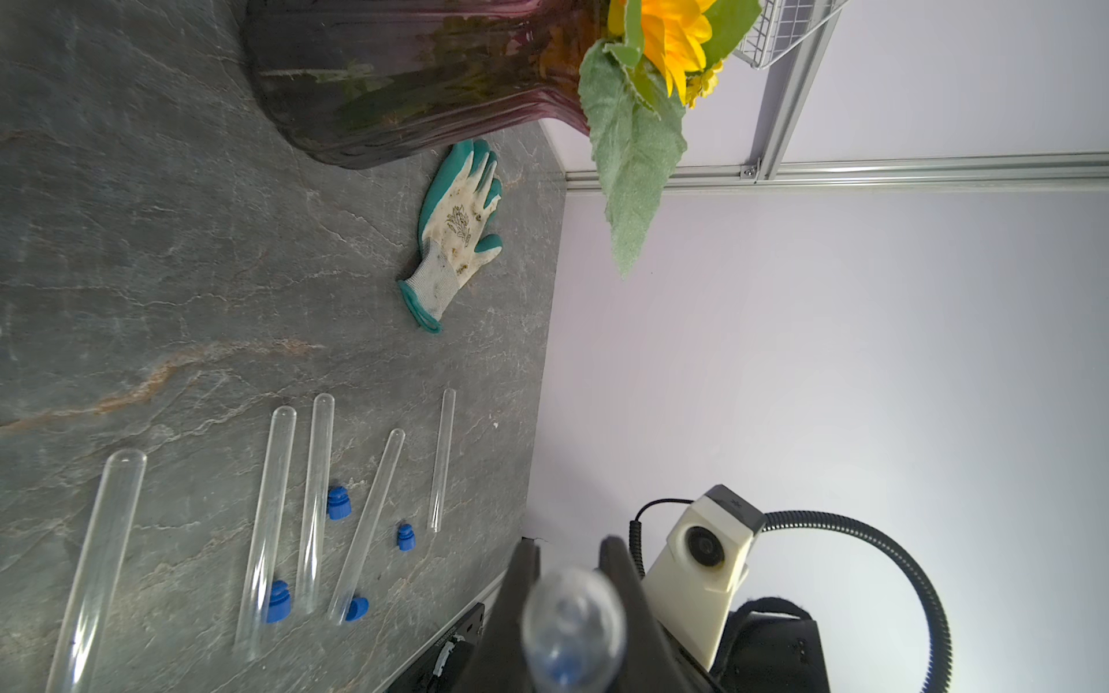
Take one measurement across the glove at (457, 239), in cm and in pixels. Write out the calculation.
Physical size ≈ 21.0 cm
Edges: (429, 331), (488, 144)
Size in pixels = √((488 − 429)² + (331 − 144)²) = 196 px
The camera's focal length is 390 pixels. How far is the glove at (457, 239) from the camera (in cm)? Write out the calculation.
Distance = focal length × physical size ÷ size in pixels = 390 × 21.0 ÷ 196 = 41.8 cm
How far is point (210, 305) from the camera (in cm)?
21.9
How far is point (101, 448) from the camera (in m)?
0.183
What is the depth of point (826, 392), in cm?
68.2
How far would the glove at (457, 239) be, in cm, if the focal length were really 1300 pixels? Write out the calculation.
Distance = focal length × physical size ÷ size in pixels = 1300 × 21.0 ÷ 196 = 139.3 cm
